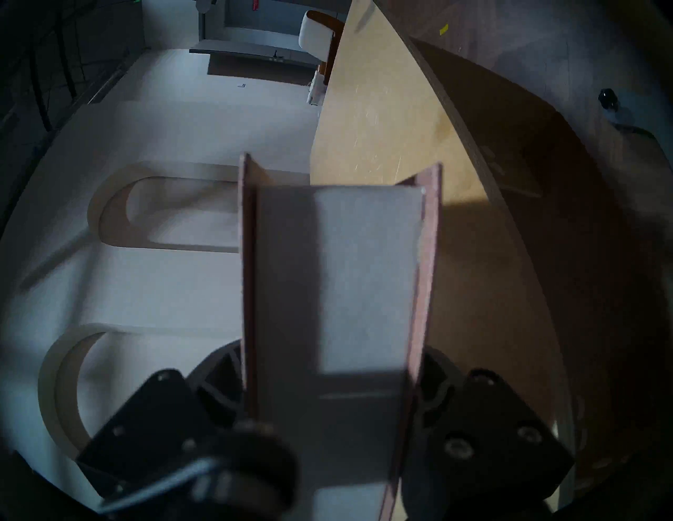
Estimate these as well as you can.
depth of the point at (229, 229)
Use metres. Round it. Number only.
1.9
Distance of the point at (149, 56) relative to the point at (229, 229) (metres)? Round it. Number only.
3.3
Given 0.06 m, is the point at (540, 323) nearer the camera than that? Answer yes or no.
no
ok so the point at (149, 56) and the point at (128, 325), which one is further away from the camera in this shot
point at (149, 56)
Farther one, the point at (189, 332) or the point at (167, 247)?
point at (167, 247)
